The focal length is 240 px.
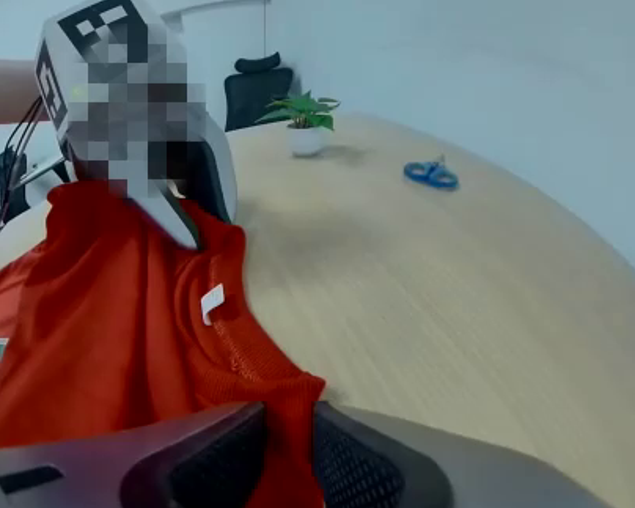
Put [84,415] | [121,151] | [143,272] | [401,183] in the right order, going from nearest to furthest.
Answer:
[84,415] < [121,151] < [143,272] < [401,183]

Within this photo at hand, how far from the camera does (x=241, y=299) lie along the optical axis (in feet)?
0.482

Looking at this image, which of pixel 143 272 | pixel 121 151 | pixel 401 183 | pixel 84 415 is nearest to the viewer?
pixel 84 415

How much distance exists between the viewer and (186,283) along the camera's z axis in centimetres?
15.1

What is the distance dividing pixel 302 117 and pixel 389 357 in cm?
32.8

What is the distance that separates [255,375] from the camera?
107mm

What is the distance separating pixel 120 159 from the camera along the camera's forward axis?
127mm

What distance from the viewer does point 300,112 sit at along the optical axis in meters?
0.326

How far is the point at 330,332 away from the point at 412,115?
0.797 meters

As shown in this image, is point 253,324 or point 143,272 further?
point 143,272

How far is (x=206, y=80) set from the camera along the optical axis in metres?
1.582

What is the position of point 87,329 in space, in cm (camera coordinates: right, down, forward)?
(-16.4, 4.9, 11.8)

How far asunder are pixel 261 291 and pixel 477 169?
15.89 inches

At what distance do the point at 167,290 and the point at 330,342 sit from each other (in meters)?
0.117

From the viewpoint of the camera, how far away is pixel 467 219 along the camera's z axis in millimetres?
240

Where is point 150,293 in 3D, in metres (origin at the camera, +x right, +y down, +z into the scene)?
(-0.118, 0.025, 0.143)

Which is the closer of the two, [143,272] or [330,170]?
[143,272]

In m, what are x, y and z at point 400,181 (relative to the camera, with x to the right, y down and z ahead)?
(0.105, -0.093, 0.299)

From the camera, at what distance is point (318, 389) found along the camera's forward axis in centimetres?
10.8

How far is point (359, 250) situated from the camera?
195 millimetres

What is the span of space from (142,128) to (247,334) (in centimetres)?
16.1

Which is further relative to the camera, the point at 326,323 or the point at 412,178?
the point at 412,178

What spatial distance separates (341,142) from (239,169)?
0.643ft
